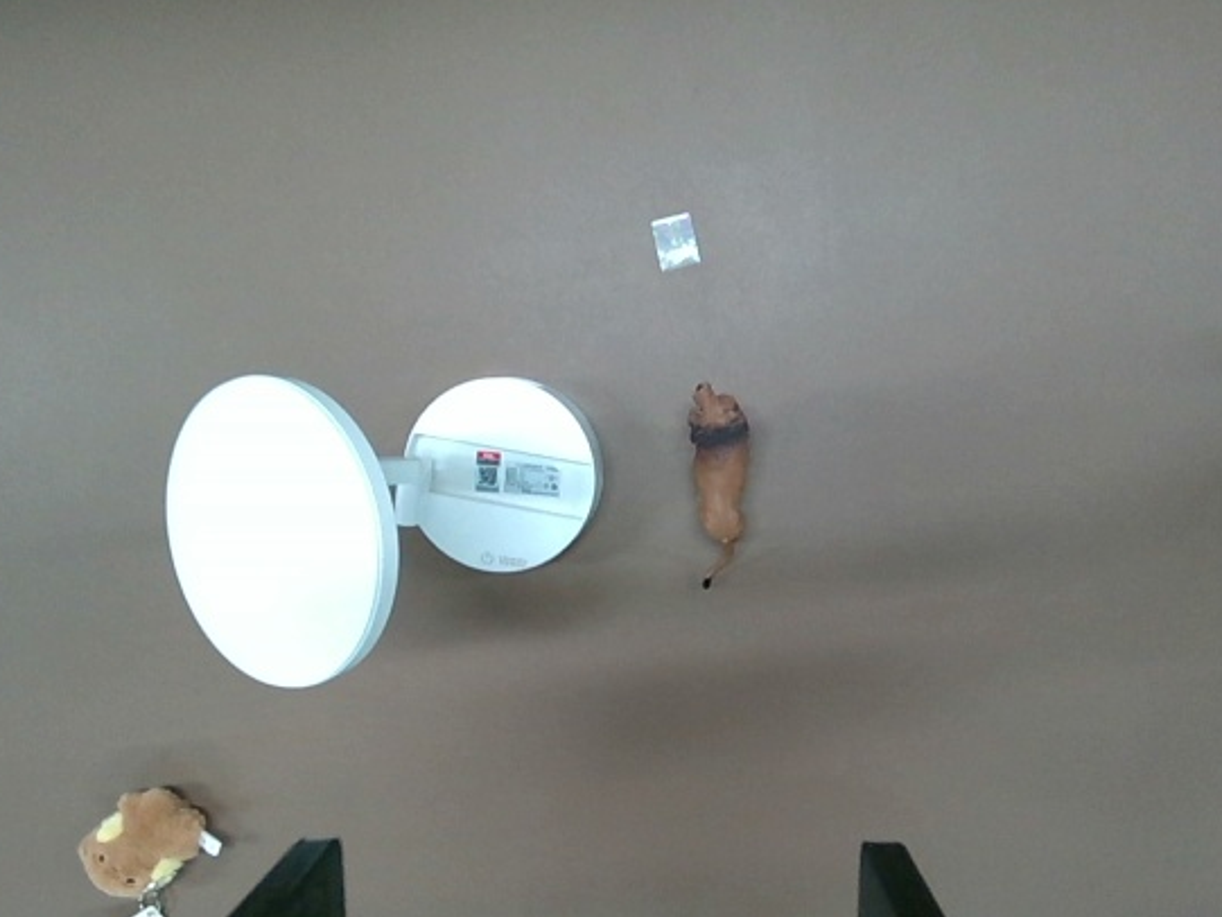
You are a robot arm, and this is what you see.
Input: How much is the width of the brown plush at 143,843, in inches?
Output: It measures about 2.2 in.
